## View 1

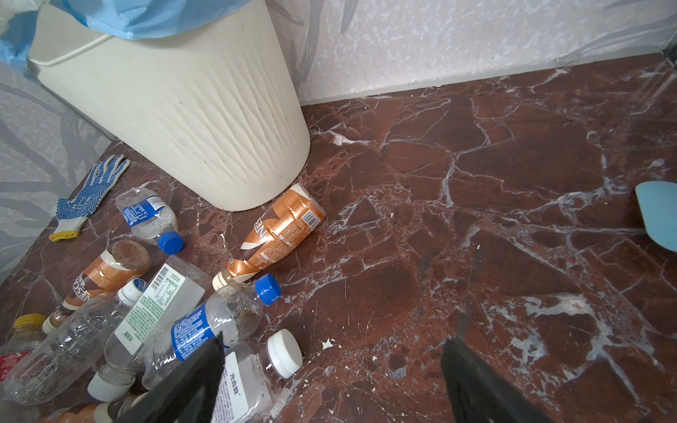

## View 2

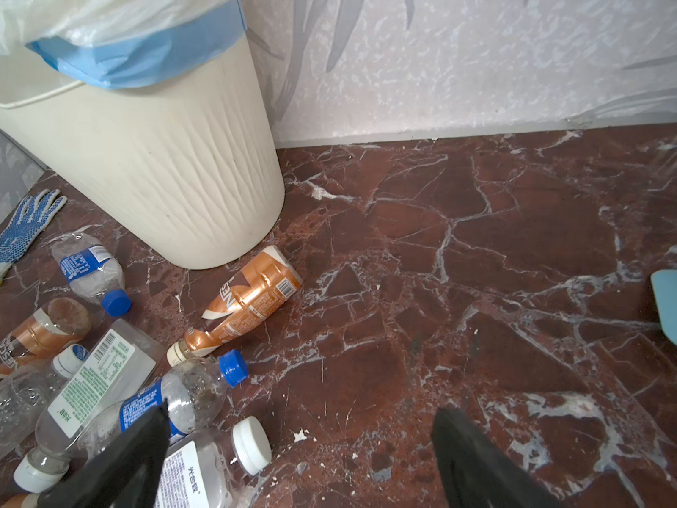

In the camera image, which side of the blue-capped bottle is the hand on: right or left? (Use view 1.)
right
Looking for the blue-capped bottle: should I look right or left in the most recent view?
left
